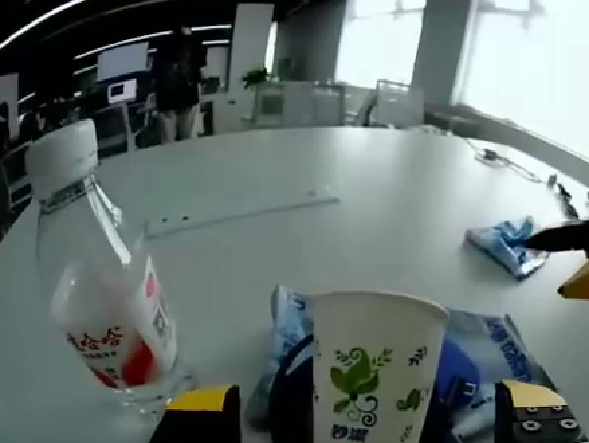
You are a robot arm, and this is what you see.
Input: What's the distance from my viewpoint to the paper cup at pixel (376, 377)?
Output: 0.10 metres or so.
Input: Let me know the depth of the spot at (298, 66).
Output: That's 5.06 metres.
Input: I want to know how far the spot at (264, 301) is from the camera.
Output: Depth: 0.25 metres.
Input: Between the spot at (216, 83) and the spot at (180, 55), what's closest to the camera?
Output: The spot at (180, 55), it seems.
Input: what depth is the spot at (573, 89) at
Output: Roughly 1.16 metres from the viewpoint.
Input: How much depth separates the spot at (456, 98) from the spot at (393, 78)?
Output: About 0.82 metres further away.
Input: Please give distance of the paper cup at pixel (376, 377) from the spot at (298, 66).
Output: My estimate is 5.86 metres.
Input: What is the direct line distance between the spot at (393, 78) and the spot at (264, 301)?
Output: It comes to 3.56 metres.
